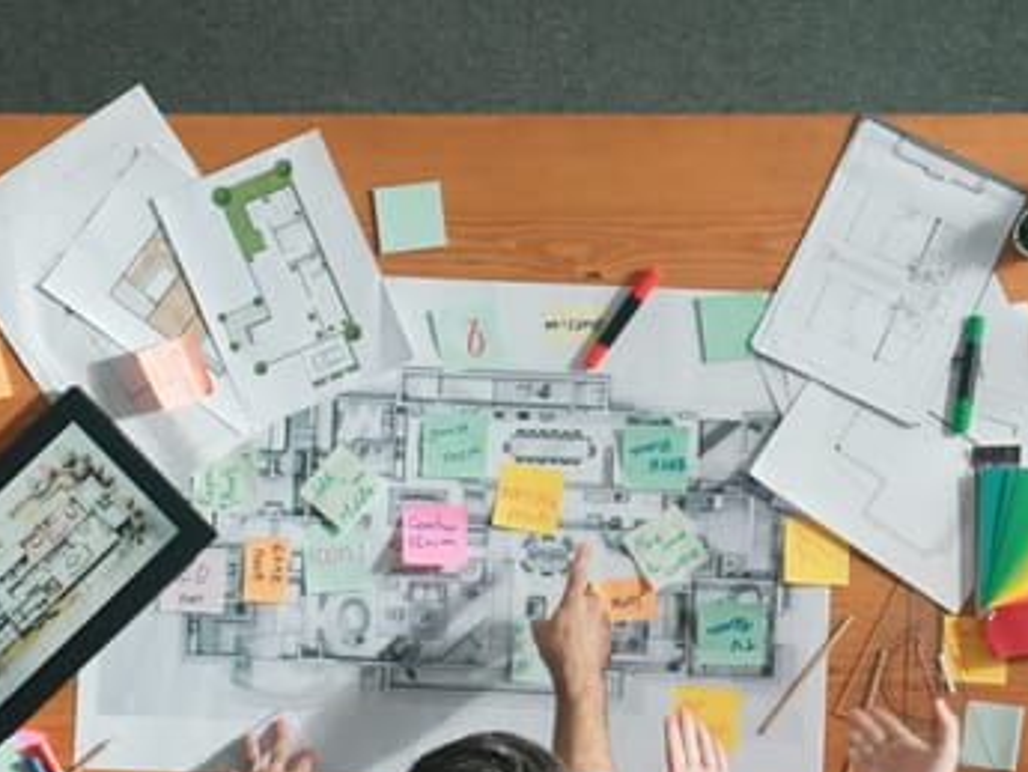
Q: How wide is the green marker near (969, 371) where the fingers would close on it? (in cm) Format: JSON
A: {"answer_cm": 2}
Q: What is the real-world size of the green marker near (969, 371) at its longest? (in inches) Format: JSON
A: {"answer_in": 5}
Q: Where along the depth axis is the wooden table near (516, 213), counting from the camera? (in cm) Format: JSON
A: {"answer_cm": 197}
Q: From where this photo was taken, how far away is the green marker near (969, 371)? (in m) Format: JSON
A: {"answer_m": 1.98}
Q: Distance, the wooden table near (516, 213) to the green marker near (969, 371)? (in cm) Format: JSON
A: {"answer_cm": 55}
